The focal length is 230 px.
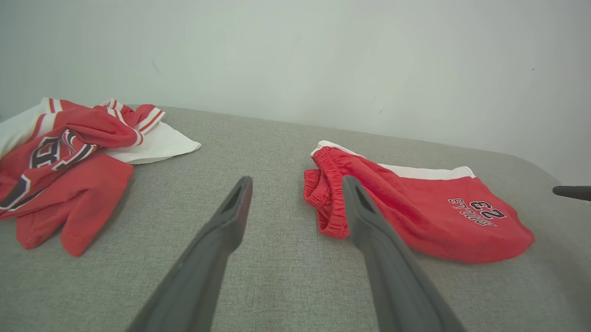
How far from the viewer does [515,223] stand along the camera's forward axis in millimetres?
269

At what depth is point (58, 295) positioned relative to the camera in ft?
0.506

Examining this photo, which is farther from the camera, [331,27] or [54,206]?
[331,27]

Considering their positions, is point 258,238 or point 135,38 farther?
point 135,38

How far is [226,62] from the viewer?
1.665 feet

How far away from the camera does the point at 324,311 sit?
0.179 metres

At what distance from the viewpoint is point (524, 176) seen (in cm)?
45.8

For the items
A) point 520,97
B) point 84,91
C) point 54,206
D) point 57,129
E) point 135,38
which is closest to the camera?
point 54,206

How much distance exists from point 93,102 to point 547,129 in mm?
1310

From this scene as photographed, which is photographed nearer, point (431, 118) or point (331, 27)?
point (331, 27)

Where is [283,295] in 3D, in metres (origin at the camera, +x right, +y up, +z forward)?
(-0.010, -0.110, 0.183)

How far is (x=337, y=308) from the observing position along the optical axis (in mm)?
183

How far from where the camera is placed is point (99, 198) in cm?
18.1

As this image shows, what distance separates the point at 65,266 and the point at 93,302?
0.139ft

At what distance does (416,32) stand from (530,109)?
1.542 ft

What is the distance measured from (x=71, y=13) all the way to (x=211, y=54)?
0.928ft

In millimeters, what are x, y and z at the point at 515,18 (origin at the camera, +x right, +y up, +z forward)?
(517, 334, 500)

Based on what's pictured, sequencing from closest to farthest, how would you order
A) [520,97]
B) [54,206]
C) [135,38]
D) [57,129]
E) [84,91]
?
1. [54,206]
2. [57,129]
3. [135,38]
4. [84,91]
5. [520,97]

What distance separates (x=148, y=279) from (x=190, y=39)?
0.475 m

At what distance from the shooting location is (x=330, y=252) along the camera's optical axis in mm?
218

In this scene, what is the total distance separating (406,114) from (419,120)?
0.160ft

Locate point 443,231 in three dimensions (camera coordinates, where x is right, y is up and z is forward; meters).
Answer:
(0.140, -0.068, 0.212)

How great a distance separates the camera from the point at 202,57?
0.498 meters
